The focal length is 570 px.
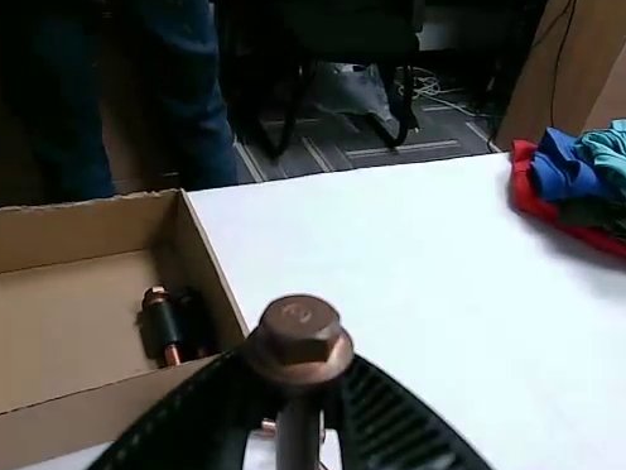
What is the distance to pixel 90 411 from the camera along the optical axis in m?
0.296

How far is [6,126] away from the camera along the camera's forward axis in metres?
1.132

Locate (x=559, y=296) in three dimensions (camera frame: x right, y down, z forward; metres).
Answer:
(0.205, 0.051, 0.468)

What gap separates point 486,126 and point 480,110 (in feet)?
0.572

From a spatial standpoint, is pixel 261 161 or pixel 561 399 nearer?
pixel 561 399

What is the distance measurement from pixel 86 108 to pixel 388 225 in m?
0.671

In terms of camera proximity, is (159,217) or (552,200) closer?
(159,217)

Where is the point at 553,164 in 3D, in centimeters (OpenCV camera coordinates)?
(23.6, -6.9, 55.9)

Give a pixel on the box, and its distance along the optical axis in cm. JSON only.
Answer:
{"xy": [61, 321], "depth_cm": 37.8}

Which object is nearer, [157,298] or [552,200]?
[157,298]

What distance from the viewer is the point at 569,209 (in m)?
0.520

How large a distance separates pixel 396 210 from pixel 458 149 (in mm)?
2007

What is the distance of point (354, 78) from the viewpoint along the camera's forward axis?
278.2 cm

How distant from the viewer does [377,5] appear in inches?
83.11

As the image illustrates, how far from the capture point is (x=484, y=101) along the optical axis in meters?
2.851

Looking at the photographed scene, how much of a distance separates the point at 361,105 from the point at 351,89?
0.161 metres

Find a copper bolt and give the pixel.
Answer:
(301, 335)

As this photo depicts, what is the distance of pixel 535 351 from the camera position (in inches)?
16.33

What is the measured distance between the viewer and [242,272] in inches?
17.34
